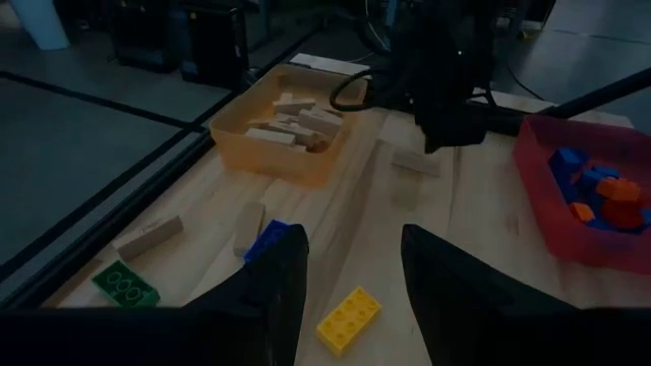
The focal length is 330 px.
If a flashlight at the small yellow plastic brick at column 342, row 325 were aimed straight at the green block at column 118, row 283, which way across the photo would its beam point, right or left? left
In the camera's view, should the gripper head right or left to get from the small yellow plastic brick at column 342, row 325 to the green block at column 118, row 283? left
